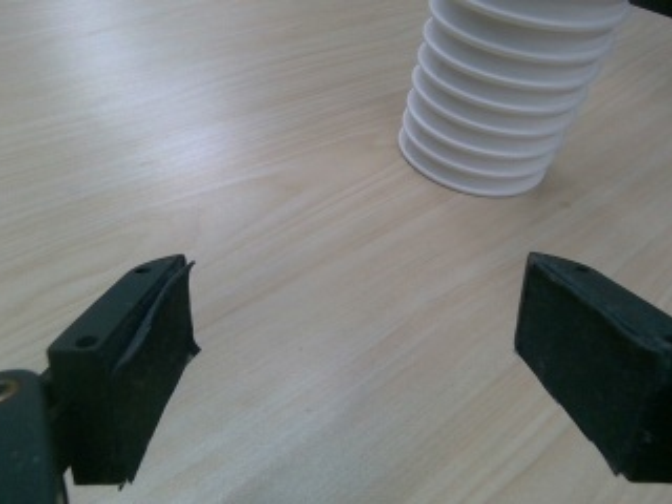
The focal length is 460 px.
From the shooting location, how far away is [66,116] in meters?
0.264

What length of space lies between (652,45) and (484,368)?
1.416 feet

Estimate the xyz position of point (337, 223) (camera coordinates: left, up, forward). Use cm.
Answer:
(0.0, 1.4, 22.7)

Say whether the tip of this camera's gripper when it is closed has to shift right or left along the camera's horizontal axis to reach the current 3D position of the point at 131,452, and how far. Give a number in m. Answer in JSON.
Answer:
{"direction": "left", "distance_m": 0.035}

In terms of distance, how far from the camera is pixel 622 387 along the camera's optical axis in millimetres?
71

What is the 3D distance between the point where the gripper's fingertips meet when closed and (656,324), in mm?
62

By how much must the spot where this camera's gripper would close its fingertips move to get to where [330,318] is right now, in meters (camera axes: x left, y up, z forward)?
(0.006, -0.020, 0.074)

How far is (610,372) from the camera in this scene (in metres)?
0.074

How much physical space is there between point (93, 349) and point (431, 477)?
125 millimetres

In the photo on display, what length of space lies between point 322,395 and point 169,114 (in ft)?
0.668

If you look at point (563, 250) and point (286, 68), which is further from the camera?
point (286, 68)

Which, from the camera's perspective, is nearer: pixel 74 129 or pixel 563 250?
pixel 563 250

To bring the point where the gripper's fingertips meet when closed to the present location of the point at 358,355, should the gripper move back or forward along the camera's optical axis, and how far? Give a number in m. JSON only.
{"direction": "forward", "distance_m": 0.064}

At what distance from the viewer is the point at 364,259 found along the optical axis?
0.212 meters

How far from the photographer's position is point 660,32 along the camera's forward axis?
472 mm

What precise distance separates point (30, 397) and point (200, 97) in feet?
0.887

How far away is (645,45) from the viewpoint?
447 millimetres

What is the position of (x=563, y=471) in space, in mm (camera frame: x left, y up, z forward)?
(-76, -74, 156)

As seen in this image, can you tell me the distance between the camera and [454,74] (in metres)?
0.220

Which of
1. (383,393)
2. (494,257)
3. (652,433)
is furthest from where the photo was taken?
(494,257)

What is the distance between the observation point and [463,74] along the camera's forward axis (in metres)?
0.217

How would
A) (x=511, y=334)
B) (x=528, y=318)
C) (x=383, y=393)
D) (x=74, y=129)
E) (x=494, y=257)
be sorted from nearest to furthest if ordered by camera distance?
(x=528, y=318), (x=383, y=393), (x=511, y=334), (x=494, y=257), (x=74, y=129)

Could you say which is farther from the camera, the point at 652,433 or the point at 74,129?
the point at 74,129

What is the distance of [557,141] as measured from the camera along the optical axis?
0.807 feet

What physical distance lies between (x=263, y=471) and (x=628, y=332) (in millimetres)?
116

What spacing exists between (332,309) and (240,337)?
40 millimetres

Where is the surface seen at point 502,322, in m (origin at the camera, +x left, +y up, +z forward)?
(-0.070, -0.030, 0.197)
